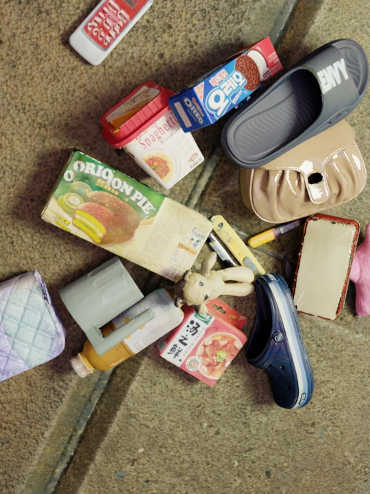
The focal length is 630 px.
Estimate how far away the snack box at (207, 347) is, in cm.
105.3
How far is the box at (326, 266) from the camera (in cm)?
104.5
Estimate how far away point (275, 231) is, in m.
1.06
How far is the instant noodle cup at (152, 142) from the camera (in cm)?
92.8
